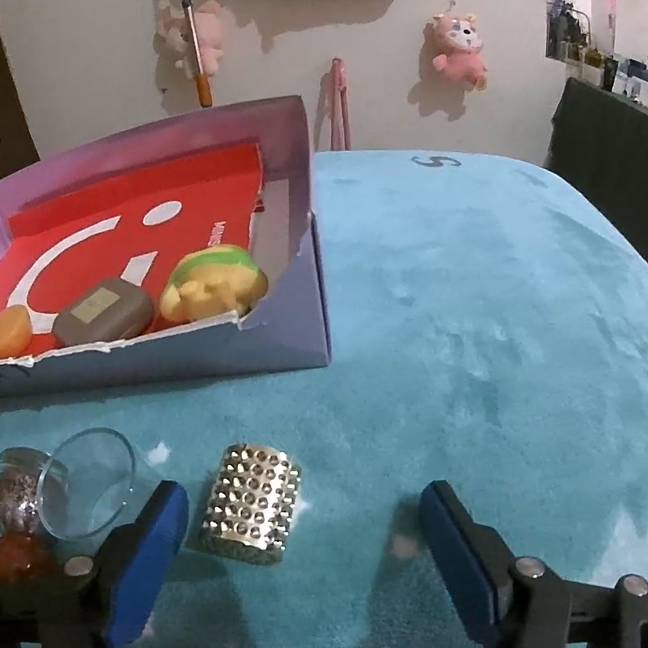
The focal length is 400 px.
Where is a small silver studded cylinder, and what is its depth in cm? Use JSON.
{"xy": [247, 520], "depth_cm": 10.2}
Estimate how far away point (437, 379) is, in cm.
15.2
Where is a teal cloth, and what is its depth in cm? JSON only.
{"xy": [512, 355], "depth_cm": 15.5}
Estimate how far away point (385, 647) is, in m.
0.094
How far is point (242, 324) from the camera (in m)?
0.130
